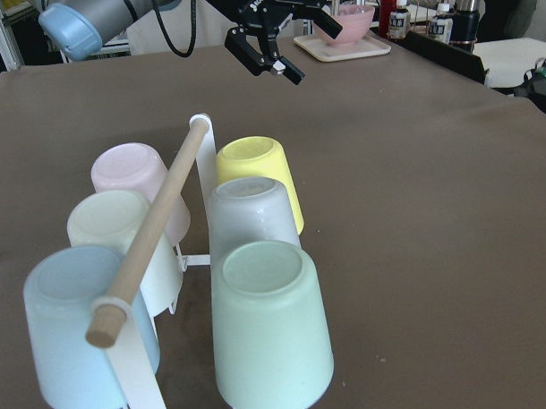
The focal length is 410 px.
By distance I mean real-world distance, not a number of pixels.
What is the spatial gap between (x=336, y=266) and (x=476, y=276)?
0.14 m

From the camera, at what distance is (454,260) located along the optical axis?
447 millimetres

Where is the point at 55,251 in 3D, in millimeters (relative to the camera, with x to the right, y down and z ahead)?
(-271, 58, 512)

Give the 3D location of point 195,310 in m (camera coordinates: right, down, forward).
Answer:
(-0.078, 0.106, 0.415)

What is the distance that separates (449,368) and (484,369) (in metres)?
0.03

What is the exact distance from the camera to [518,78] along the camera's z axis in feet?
3.93

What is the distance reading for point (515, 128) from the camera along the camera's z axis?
2.318ft

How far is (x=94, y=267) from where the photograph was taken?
0.742 ft

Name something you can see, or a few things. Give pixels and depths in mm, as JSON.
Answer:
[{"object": "rack", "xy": [149, 233], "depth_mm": 237}]

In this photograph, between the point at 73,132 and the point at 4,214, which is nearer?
the point at 4,214

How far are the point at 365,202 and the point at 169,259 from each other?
315mm

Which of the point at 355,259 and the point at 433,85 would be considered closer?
the point at 355,259

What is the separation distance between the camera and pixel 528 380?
0.33 metres

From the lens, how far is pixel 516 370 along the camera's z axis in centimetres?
33.4

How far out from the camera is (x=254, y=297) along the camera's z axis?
20.9 cm

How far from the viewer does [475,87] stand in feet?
2.91

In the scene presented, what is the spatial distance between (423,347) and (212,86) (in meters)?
0.83

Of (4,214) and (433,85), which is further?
(433,85)
